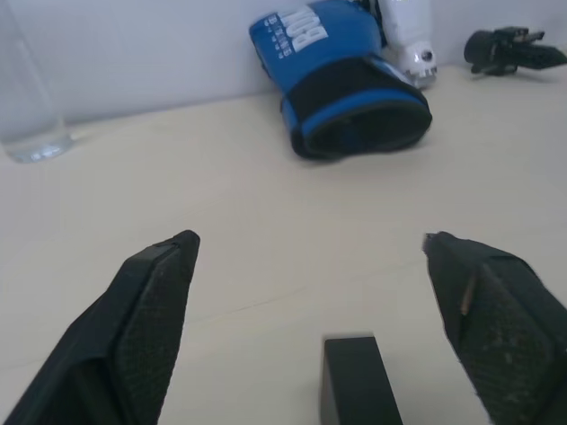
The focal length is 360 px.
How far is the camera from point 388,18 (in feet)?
1.53

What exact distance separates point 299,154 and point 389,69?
12.4cm

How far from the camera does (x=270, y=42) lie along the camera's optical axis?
43.4 centimetres

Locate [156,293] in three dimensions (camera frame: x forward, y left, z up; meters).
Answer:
(0.072, 0.026, -0.017)

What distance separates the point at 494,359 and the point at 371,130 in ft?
1.06

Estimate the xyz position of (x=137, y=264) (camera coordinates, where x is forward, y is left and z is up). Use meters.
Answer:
(0.074, 0.031, -0.011)

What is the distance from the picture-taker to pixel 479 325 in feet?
0.24

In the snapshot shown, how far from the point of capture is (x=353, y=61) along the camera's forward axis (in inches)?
14.22

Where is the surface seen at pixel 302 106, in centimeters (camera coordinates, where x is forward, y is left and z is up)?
(35.0, -1.9, 10.5)

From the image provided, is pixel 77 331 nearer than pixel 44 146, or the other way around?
pixel 77 331

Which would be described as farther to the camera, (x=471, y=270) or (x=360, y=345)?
(x=360, y=345)

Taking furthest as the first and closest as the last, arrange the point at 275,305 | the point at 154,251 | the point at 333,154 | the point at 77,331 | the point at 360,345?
the point at 333,154, the point at 275,305, the point at 360,345, the point at 154,251, the point at 77,331

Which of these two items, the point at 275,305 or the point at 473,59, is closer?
the point at 275,305

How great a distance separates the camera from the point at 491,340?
2.74 inches

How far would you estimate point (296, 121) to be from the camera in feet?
1.14

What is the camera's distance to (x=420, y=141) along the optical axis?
0.38 meters

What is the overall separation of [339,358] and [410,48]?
46.2 centimetres

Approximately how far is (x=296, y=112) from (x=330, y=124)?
0.04 metres

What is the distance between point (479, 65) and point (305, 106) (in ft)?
1.05

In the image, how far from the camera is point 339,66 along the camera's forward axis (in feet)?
1.18

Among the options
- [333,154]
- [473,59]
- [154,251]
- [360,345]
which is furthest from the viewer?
[473,59]

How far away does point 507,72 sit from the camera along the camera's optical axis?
50.3 centimetres

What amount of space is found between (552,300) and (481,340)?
17 mm
